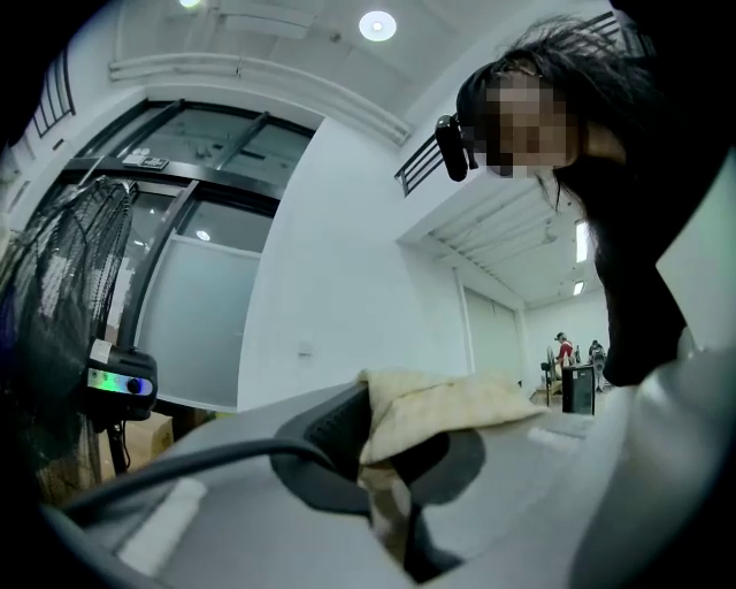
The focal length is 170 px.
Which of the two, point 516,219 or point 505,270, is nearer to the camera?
point 516,219

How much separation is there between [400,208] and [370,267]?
88.2cm

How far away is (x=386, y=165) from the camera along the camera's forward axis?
234.6cm

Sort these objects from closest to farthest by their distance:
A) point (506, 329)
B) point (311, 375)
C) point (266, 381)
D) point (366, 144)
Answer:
point (266, 381), point (311, 375), point (366, 144), point (506, 329)

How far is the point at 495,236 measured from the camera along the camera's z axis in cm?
199.6

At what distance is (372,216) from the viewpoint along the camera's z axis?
5.687 ft

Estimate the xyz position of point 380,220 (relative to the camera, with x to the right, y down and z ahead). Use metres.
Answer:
(0.090, -0.832, 1.786)

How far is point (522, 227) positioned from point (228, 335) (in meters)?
3.29

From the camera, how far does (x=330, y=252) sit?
1.32 meters

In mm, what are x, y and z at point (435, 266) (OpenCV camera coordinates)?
(813, -392, 2126)

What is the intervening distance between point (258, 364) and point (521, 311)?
6071 mm

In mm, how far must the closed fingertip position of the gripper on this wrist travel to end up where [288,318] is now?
1047

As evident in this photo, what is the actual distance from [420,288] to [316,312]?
1141 millimetres

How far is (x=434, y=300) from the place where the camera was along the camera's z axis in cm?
188.9

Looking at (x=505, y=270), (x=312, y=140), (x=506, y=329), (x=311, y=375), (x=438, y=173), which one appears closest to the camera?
(x=311, y=375)

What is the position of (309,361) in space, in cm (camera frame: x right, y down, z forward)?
(-38.3, 40.4, 100.4)

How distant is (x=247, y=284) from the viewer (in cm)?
120.8

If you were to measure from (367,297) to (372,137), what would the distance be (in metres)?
3.09

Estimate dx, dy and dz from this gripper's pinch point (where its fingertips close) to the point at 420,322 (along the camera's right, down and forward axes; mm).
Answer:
(468, 201, 1541)

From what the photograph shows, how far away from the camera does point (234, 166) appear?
1.50 m

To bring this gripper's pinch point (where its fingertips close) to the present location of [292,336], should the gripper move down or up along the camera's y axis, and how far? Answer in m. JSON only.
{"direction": "down", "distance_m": 0.190}

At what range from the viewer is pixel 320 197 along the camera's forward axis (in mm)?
1433

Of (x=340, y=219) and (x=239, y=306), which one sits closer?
(x=239, y=306)

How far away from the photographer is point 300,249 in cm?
118.9

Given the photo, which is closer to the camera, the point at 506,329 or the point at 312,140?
the point at 312,140

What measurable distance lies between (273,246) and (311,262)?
0.29 metres

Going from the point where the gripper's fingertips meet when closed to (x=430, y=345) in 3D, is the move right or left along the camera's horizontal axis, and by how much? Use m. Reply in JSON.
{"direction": "right", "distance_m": 0.579}
